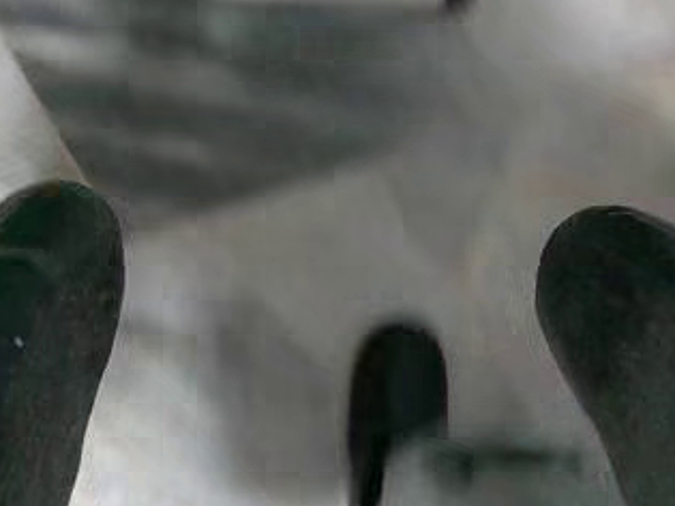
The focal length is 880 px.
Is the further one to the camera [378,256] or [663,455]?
[378,256]

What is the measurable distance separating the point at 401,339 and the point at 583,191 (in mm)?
213

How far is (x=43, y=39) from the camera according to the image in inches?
25.15

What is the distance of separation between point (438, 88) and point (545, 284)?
563 millimetres

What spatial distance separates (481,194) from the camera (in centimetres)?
64.9

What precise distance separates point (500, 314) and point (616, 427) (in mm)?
562

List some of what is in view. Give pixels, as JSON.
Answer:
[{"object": "pale floor", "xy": [288, 164]}]

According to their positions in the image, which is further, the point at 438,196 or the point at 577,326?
the point at 438,196

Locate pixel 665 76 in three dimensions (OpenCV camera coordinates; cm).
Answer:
(24.5, -13.3, 66.1)

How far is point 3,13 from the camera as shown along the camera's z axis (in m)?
0.639

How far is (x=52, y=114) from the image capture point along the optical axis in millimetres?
634

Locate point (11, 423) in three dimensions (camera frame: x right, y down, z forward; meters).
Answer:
(-0.024, 0.013, 0.064)

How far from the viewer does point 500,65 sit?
65.9 centimetres

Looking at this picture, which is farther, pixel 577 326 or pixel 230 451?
pixel 230 451

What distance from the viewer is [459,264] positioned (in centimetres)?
64.6

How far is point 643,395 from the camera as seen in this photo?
0.084 meters

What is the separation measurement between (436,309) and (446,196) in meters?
0.083

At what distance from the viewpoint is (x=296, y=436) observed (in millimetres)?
631
